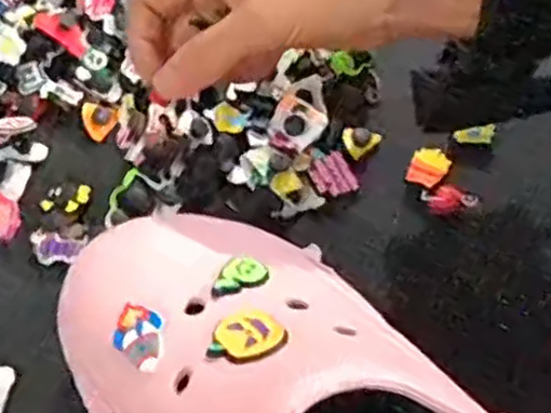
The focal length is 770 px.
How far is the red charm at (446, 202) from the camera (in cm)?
40.4
